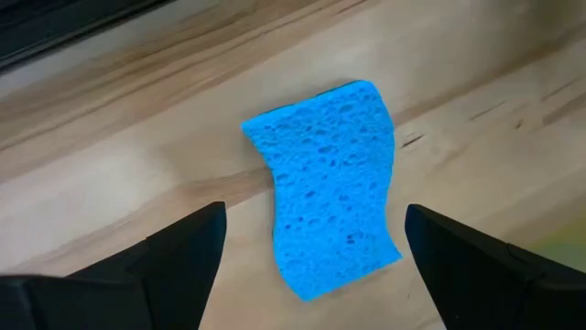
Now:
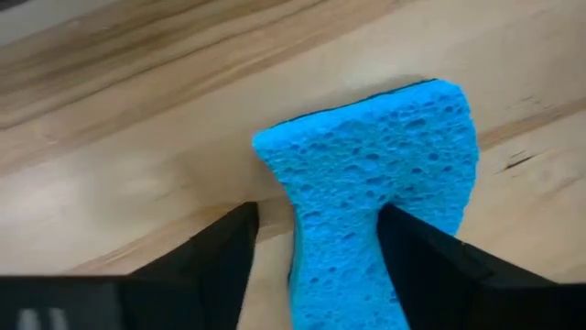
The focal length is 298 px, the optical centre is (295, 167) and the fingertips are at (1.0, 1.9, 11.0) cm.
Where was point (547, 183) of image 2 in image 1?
[438, 156]
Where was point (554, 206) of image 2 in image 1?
[446, 173]
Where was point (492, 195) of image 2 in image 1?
[398, 164]
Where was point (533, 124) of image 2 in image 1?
[416, 112]
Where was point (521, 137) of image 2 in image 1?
[409, 122]
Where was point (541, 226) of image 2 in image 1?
[439, 186]
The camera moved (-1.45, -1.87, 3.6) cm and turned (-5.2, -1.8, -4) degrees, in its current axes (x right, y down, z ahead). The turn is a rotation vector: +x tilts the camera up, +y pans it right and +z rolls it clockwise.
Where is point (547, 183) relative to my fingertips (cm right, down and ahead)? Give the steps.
In image 1: (438, 156)
Lens distortion: small
With the camera's turn undone = (438, 156) rotated by (5.2, 1.8, 4) degrees = (452, 139)
Shift in x = 452 − 547 = -95 px
Pixels from centre = 452 − 295 = 157 px
Depth = (focal length × move right − pixels from centre × move ahead) ÷ shift = (298 × (-1.45) − 157 × 3.6) ÷ (-95) = (-432.1 − 565.2) ÷ (-95) = -997.3 ÷ (-95) = 10.5 cm
Right of the camera = (x − centre x) × depth ÷ focal length = (547 − 295) × 10.5 ÷ 298 = 8.9 cm
Down from the camera = (y − centre y) × depth ÷ focal length = (183 − 167) × 10.5 ÷ 298 = 0.6 cm
From the fingertips = (right, down, depth) − fingertips = (8.9, 0.6, 10.5) − (1.0, 1.9, 11.0) = (7.9, -1.3, -0.5) cm
Would closing now pinch that exact spot? no
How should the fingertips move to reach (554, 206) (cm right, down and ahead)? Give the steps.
In image 1: (446, 173)
Lens distortion: small
With the camera's turn undone = (446, 173) rotated by (5.2, 1.8, 4) degrees = (458, 157)
Shift in x = 458 − 554 = -96 px
Pixels from centre = 458 − 295 = 163 px
Depth = (focal length × move right − pixels from centre × move ahead) ÷ shift = (298 × (-1.45) − 163 × 3.6) ÷ (-96) = (-432.1 − 586.8) ÷ (-96) = -1018.9 ÷ (-96) = 10.6 cm
Right of the camera ≈ 9.4 cm
Down from the camera ≈ 1.4 cm
From the fingertips = (right, down, depth) − fingertips = (9.4, 1.4, 10.6) − (1.0, 1.9, 11.0) = (8.4, -0.5, -0.4) cm
Would closing now pinch that exact spot? no
